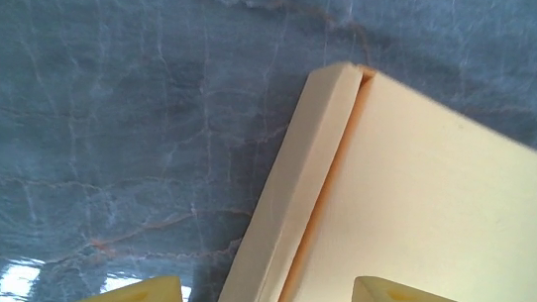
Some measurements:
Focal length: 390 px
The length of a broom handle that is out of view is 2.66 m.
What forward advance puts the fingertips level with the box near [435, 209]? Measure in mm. 30
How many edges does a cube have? Twelve edges
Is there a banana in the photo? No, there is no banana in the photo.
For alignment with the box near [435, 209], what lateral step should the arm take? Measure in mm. right by 51
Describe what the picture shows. A pale, box-like object with a raised edge sits on a dark blue-grey, veined surface, with two yellow gripper fingertips at the bottom of the view.
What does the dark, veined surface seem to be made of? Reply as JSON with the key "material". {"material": "stone or a marble-like material"}
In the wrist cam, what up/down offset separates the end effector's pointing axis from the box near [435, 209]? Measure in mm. up by 5
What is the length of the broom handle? 2.66 m
